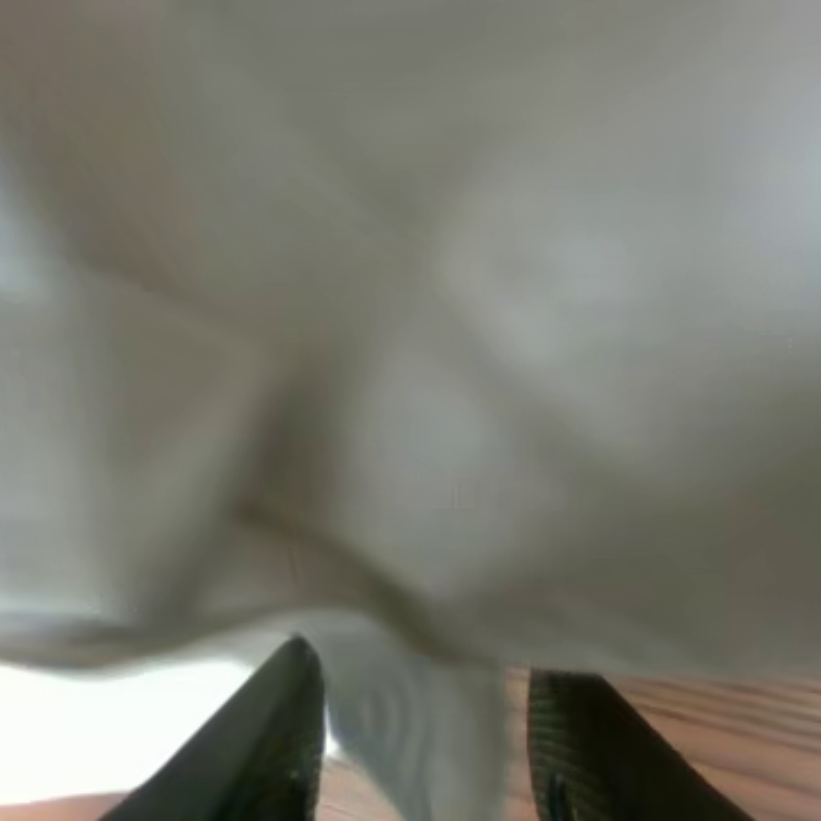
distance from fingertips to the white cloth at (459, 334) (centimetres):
4.4
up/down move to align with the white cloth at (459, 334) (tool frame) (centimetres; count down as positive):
-4.2
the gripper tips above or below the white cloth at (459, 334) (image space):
below
